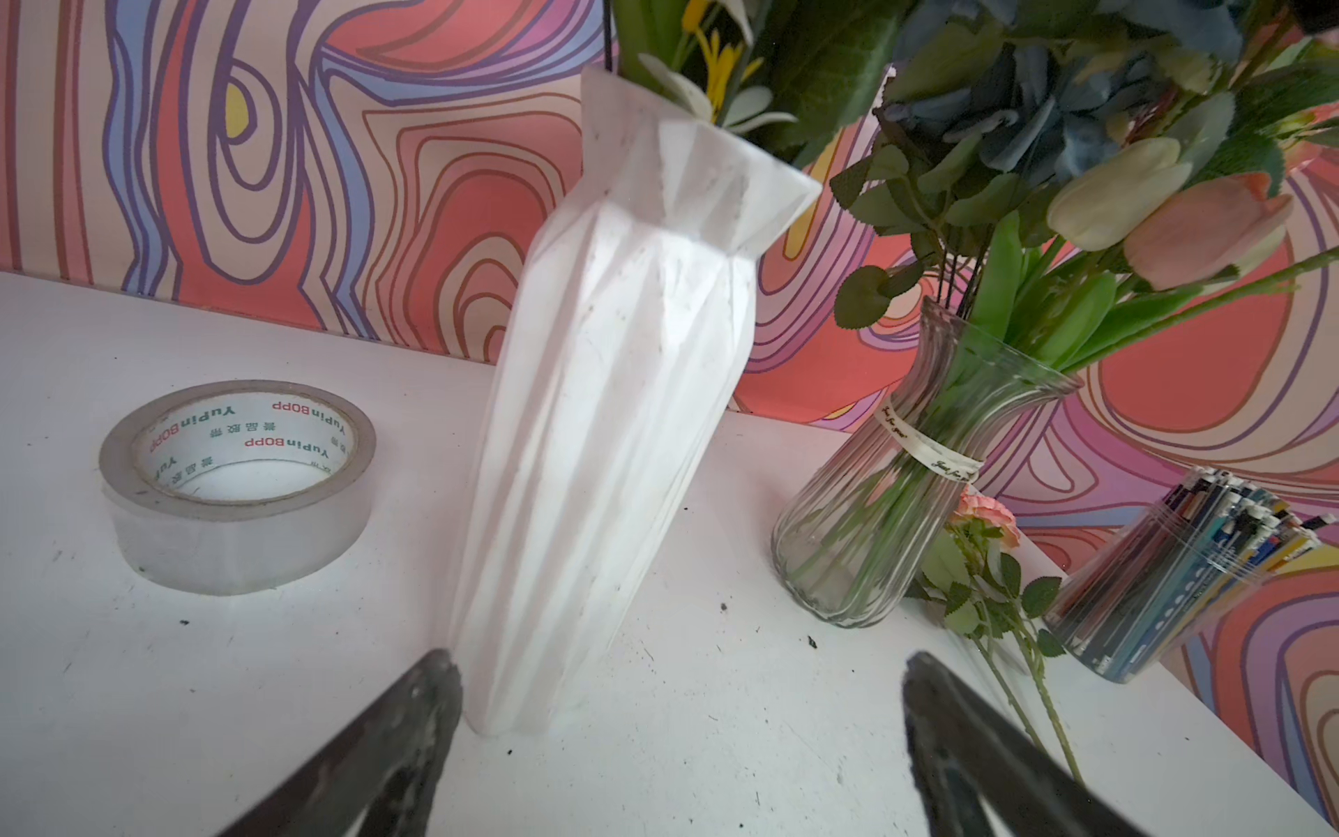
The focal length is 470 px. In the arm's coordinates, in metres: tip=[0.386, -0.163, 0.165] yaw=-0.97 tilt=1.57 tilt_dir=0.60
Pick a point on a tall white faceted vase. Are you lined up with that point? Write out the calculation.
Tall white faceted vase: at (615, 434)
Where the gripper would land, going straight down: below the image
Gap right in the image ≈ -0.023 m
Gap up in the image ≈ 0.055 m
Image right, in the arm's axes = (cos(yaw), sin(yaw)) = (cos(-0.97), sin(-0.97)) = (0.565, -0.825)
Image up, in the arm's axes = (-sin(yaw), cos(yaw)) = (0.825, 0.565)
Move = gap right · image right + gap up · image up = -0.023 · (0.565, -0.825) + 0.055 · (0.825, 0.565) = (0.032, 0.050) m
Goal = tip + move = (0.386, -0.163) + (0.032, 0.050) = (0.418, -0.113) m
Length of the move = √(0.032² + 0.050²) = 0.059 m
Lined up (within 0.02 m)? 0.059 ≥ 0.02, so no
